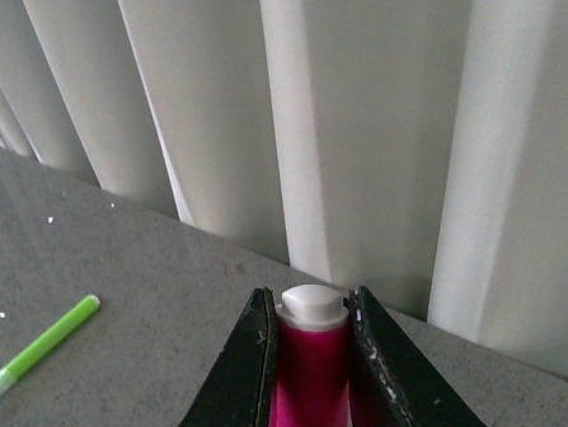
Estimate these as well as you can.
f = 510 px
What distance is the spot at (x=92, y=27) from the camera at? 47.0cm
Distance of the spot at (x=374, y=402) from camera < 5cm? no
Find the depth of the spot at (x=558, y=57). 24.8cm
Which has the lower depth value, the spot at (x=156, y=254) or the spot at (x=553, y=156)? the spot at (x=553, y=156)
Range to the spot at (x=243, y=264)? 51.4cm
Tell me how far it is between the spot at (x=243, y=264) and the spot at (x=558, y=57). 34.2cm
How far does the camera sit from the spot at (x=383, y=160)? 40.9cm
